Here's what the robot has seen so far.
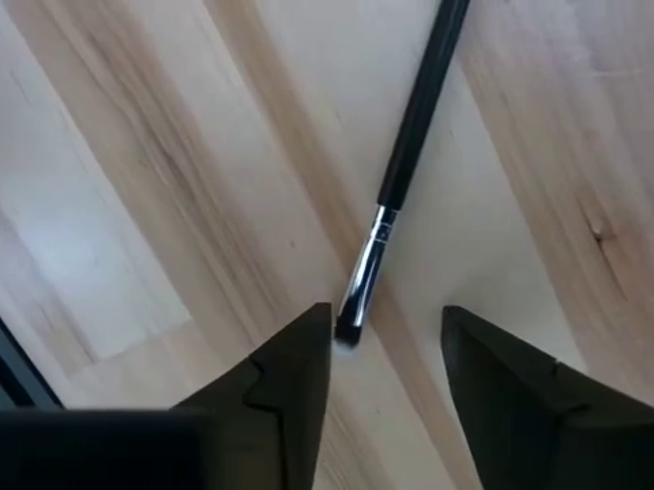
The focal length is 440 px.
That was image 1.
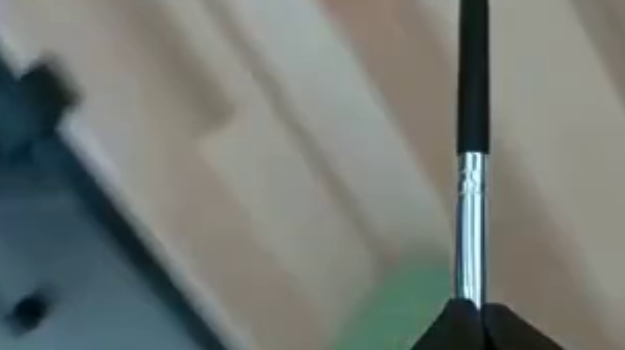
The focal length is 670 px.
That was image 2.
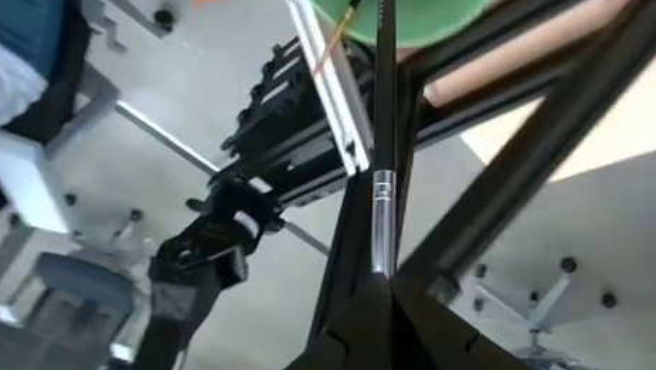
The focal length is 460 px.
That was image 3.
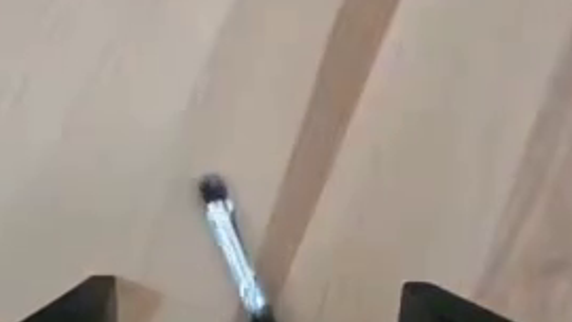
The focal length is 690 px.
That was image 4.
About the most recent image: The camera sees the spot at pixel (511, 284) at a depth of 6.9 in.
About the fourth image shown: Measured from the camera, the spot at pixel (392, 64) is 7.6 in away.
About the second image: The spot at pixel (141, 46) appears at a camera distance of 12.5 in.
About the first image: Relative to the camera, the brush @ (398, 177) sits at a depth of 3.7 in.
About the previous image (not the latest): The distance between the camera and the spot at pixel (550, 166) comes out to 8.4 in.
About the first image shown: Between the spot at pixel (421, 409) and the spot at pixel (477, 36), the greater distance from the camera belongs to the spot at pixel (421, 409).
